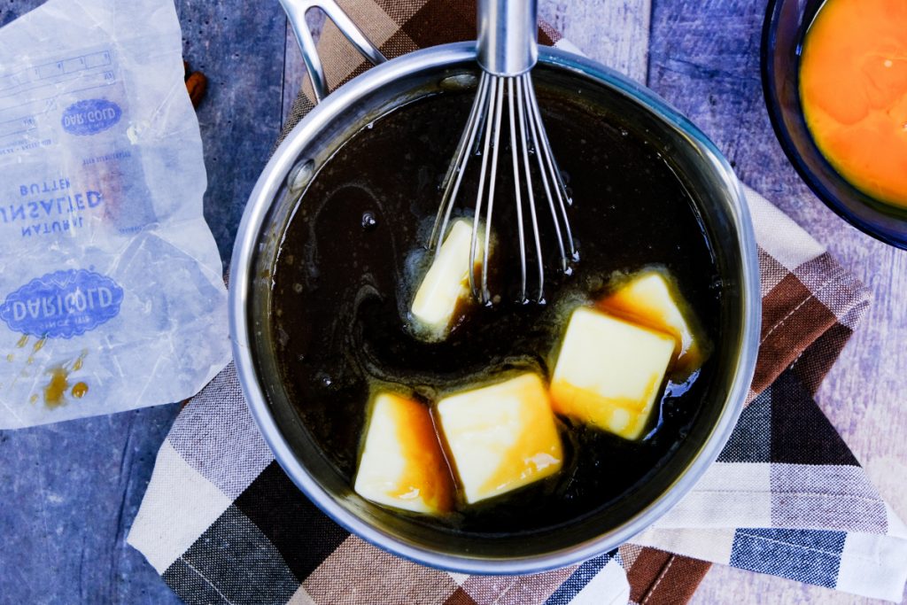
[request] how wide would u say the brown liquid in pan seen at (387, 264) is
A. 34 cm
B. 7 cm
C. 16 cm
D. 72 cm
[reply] C
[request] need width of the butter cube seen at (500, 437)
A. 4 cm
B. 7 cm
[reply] A
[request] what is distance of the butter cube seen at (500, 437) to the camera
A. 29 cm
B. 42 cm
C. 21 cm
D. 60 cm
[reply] B
